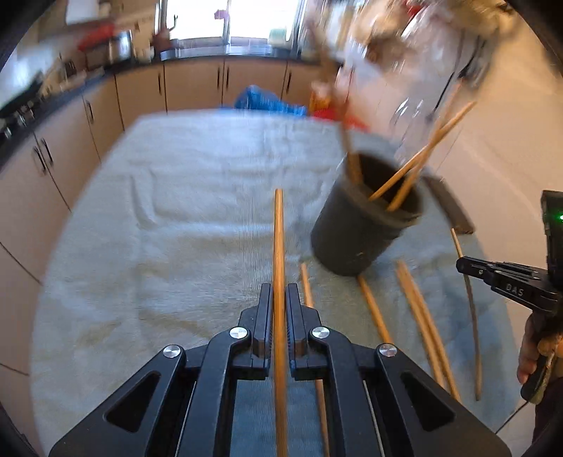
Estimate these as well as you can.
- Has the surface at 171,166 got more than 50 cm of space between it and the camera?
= No
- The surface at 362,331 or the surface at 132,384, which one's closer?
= surface at 132,384
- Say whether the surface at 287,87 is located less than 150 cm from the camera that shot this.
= Yes
